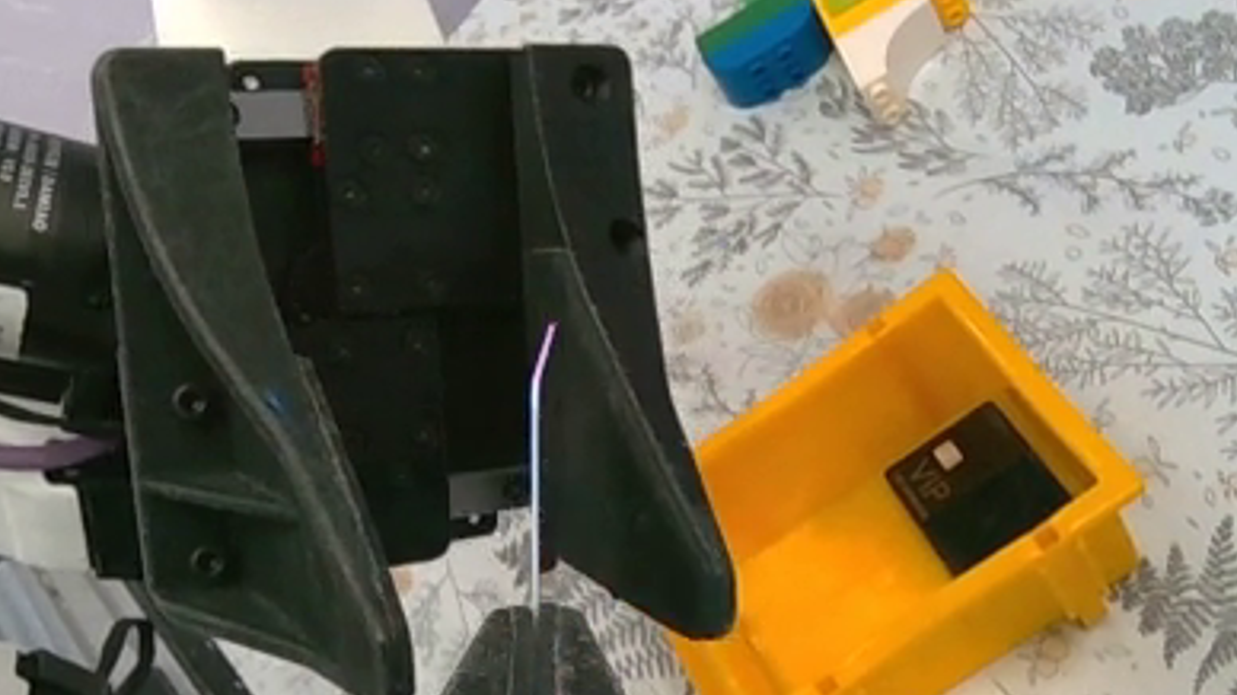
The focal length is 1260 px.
The yellow plastic bin located at [808, 489] is roughly 17.8 centimeters across.
